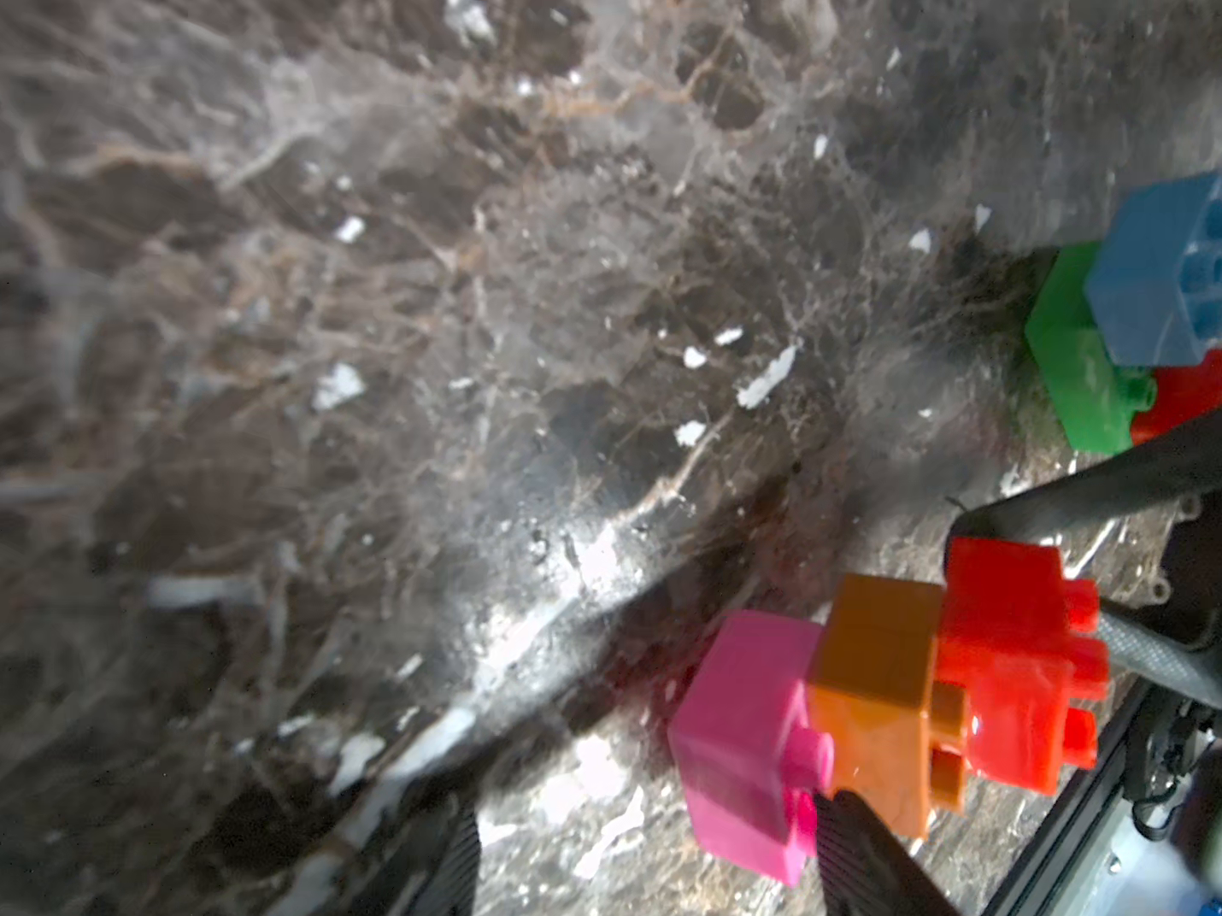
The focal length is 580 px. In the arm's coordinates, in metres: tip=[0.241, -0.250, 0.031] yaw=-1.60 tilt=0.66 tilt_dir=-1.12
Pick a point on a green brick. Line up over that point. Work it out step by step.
Green brick: at (1075, 377)
Going straight down, the gripper lands at: (586, 760)
Error right in the picture ≈ 0.169 m
Error up in the picture ≈ 0.066 m
Picture right, in the arm's axes = (cos(yaw), sin(yaw)) = (cos(-1.60), sin(-1.60)) = (-0.029, -1.000)
Picture up, in the arm's axes = (-sin(yaw), cos(yaw)) = (1.000, -0.029)
Move = error right × picture right + error up × picture up = 0.169 × (-0.029, -1.000) + 0.066 × (1.000, -0.029) = (0.061, -0.171) m
Goal = tip + move = (0.241, -0.250) + (0.061, -0.171) = (0.302, -0.421) m
Length of the move = √(0.061² + (-0.171)²) = 0.182 m
Lined up before moving (within 0.02 m)? 0.182 ≥ 0.02, so no
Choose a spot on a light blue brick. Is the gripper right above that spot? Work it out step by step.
Light blue brick: at (1156, 278)
Going straight down, the gripper lands at: (586, 760)
Error right in the picture ≈ 0.140 m
Error up in the picture ≈ 0.088 m
Picture right, in the arm's axes = (cos(yaw), sin(yaw)) = (cos(-1.60), sin(-1.60)) = (-0.029, -1.000)
Picture up, in the arm's axes = (-sin(yaw), cos(yaw)) = (1.000, -0.029)
Move = error right × picture right + error up × picture up = 0.140 × (-0.029, -1.000) + 0.088 × (1.000, -0.029) = (0.084, -0.143) m
Goal = tip + move = (0.241, -0.250) + (0.084, -0.143) = (0.325, -0.393) m
Length of the move = √(0.084² + (-0.143)²) = 0.166 m
Lined up (within 0.02 m)? 0.166 ≥ 0.02, so no
